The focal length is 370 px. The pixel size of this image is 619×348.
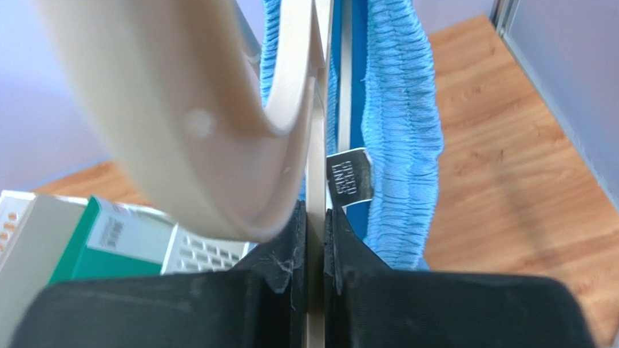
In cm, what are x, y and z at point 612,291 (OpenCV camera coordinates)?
(41.1, 15.9, 48.2)

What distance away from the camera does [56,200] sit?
405 mm

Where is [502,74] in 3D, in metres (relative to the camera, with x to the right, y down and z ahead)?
(0.343, -0.178, 0.641)

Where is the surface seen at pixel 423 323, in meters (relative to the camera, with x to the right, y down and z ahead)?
(0.010, 0.013, 0.032)

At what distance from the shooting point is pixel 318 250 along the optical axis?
11.1 cm

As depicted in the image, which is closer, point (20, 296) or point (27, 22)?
point (20, 296)

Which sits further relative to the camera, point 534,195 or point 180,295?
point 534,195

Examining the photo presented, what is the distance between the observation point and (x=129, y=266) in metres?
0.374

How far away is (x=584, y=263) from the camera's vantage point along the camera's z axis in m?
0.502

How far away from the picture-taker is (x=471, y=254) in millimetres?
545

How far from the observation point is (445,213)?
57.7 cm

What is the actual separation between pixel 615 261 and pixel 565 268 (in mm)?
65

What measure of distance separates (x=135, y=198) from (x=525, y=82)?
757 millimetres

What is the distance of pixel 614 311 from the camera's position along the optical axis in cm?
47.3

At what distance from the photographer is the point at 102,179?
778 millimetres

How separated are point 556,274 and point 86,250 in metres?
0.579

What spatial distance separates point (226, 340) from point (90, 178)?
882 mm

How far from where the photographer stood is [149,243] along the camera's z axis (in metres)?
0.396

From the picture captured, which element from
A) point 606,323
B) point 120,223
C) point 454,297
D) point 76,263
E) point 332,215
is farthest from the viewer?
point 606,323

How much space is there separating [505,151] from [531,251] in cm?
16.3

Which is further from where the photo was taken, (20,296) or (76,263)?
(20,296)

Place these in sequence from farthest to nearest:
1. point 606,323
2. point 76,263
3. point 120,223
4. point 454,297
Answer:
point 606,323 → point 120,223 → point 76,263 → point 454,297

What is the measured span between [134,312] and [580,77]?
0.681 meters
